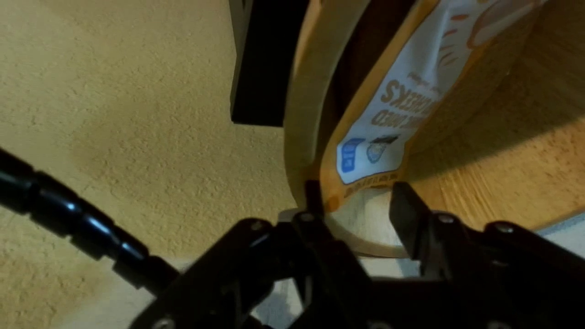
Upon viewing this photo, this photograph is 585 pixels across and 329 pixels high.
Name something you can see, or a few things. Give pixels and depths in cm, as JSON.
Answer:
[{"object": "dish", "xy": [498, 197], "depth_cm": 28.6}, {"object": "bag", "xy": [380, 133], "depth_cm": 18.8}]

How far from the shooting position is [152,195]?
247 millimetres

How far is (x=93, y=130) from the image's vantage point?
0.273 meters

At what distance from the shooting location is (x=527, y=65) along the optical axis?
0.942 feet

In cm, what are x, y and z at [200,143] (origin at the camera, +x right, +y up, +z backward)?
(-8.2, 2.0, -29.5)

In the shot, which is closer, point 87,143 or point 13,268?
point 13,268

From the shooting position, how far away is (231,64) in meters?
0.395

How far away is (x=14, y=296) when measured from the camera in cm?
18.3

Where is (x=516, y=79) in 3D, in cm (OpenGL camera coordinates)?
(19.5, 7.6, -29.5)

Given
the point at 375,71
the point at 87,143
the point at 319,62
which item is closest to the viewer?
the point at 319,62

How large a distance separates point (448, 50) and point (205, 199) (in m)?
0.190

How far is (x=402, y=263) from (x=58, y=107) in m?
0.313

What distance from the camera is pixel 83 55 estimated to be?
33.4 centimetres

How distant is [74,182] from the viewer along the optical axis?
0.780 ft

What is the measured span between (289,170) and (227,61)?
0.283m

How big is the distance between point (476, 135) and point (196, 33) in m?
0.339

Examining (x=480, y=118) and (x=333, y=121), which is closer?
(x=333, y=121)

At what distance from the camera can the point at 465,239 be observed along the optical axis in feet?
0.350
